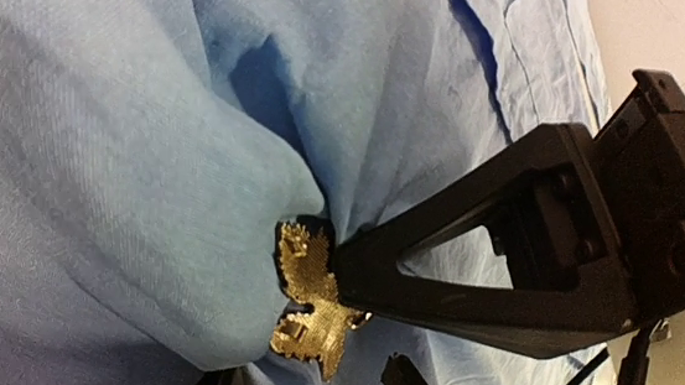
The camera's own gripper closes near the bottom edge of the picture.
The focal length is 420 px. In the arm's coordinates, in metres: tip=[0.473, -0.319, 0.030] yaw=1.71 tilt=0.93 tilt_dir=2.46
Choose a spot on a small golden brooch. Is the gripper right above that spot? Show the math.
Small golden brooch: at (312, 298)
Where the gripper would land: (279, 367)
Gap right in the picture ≈ 0.010 m
Gap up in the picture ≈ 0.018 m
Picture right, in the arm's axes = (cos(yaw), sin(yaw)) = (cos(1.71), sin(1.71)) = (-0.139, 0.990)
Picture up, in the arm's axes = (-sin(yaw), cos(yaw)) = (-0.990, -0.139)
Move = gap right × picture right + gap up × picture up = 0.010 × (-0.139, 0.990) + 0.018 × (-0.990, -0.139) = (-0.019, 0.007) m
New position = tip + move = (0.473, -0.319) + (-0.019, 0.007) = (0.454, -0.312) m
Distance to move = √((-0.019)² + 0.007²) = 0.02025 m
Lined up (within 0.02 m)? 0.02025 ≥ 0.02, so no
